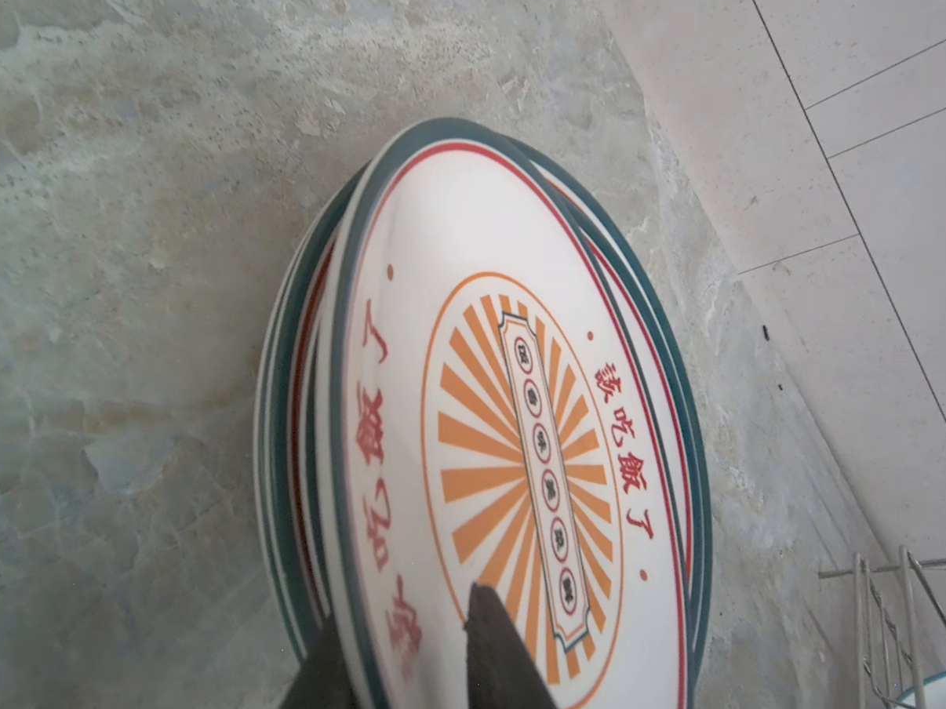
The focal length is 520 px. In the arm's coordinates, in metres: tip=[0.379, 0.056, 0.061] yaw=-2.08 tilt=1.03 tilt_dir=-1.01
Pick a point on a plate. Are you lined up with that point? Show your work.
Plate: pixel (471, 332)
Spot straight below the gripper: (402, 616)
Offset right in the picture ≈ 0.037 m
Offset up in the picture ≈ 0.063 m
Picture right, in the arm's axes = (cos(yaw), sin(yaw)) = (cos(-2.08), sin(-2.08)) = (-0.487, -0.873)
Picture up, in the arm's axes = (-sin(yaw), cos(yaw)) = (0.873, -0.487)
Move = offset right * picture right + offset up * picture up = 0.037 * (-0.487, -0.873) + 0.063 * (0.873, -0.487) = (0.037, -0.063) m
Target = tip + move = (0.379, 0.056) + (0.037, -0.063) = (0.416, -0.007) m
Length of the move = sqrt(0.037^2 + (-0.063)^2) = 0.073 m
Lined up (within 0.02 m)? 0.073 >= 0.02, so no
